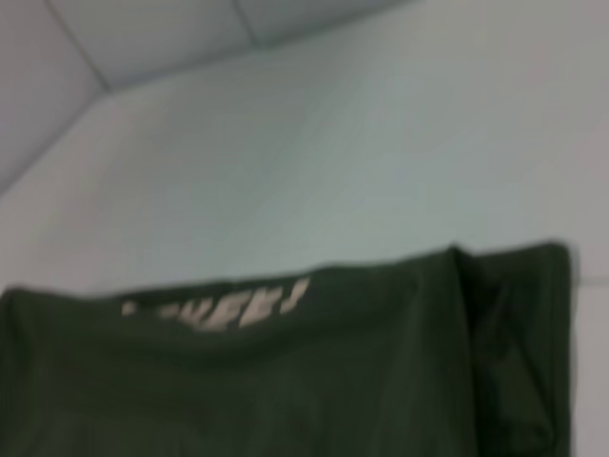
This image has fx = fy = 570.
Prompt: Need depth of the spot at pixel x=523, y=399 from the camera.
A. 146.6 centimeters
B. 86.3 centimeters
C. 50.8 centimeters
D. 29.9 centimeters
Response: D

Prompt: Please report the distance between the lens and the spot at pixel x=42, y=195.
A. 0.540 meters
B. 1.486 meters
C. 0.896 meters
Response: C

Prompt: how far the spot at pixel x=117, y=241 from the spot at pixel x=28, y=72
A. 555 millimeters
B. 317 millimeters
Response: A

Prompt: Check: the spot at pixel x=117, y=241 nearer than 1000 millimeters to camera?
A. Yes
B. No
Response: A

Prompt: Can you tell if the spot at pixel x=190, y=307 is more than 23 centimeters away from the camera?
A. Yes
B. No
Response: A

